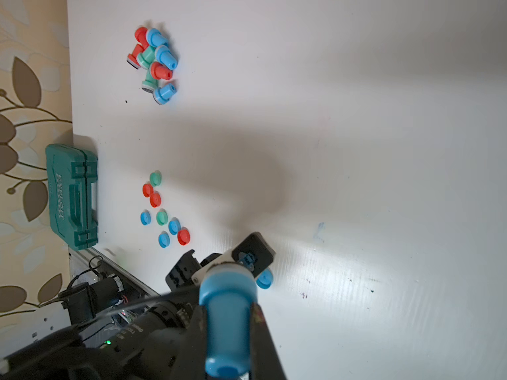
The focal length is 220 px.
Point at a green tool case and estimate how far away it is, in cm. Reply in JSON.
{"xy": [71, 164], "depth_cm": 53.5}
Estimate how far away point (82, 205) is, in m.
0.57
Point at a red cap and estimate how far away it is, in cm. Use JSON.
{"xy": [159, 72], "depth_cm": 37.6}
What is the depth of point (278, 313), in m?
0.31
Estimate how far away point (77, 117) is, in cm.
59.7
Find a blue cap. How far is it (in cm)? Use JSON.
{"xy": [232, 329], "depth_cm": 7.9}
